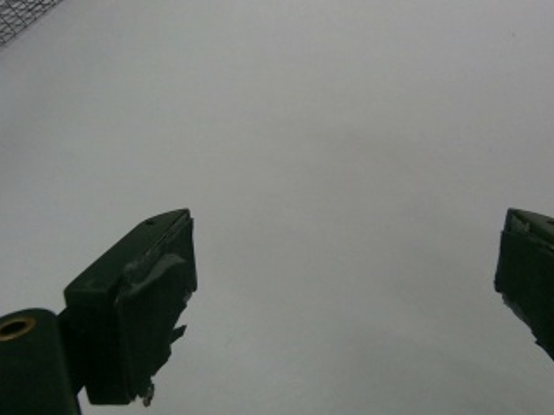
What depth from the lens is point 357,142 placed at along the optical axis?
0.219 meters

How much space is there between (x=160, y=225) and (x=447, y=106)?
0.193 m

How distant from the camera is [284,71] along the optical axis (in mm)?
268

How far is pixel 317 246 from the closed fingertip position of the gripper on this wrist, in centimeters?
8.1

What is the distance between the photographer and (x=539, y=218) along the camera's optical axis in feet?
0.268

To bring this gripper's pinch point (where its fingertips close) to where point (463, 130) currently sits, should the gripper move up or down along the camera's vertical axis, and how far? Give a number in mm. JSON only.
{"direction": "up", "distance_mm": 50}

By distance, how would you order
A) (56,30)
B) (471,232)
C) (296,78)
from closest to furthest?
1. (471,232)
2. (296,78)
3. (56,30)

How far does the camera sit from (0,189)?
10.70 inches

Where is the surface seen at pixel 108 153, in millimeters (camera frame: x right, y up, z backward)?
(-113, 37, -265)

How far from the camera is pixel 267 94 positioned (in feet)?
0.849

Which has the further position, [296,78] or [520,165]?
[296,78]

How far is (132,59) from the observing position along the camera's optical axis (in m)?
0.319

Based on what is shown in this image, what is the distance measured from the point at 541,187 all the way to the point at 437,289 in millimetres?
77

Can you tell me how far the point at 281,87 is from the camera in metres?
0.260

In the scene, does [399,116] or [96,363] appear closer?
[96,363]

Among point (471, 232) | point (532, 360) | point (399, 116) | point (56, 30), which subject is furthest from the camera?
point (56, 30)

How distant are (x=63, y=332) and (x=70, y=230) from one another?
0.190 meters

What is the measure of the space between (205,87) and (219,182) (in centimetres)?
9.0

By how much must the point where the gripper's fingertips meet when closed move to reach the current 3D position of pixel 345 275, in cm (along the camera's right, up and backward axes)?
(1.4, -2.7, -6.8)

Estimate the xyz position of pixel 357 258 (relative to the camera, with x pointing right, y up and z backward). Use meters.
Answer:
(0.040, -0.025, -0.182)

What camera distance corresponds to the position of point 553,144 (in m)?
0.187

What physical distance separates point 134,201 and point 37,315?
0.175 meters

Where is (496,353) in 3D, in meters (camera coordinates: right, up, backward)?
(0.090, -0.060, -0.146)

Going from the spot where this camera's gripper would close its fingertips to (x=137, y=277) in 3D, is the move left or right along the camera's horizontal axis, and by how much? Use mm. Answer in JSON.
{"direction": "left", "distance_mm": 45}

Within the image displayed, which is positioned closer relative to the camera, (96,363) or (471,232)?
(96,363)

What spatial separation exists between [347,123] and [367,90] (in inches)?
1.20

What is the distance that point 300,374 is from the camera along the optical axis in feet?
0.531
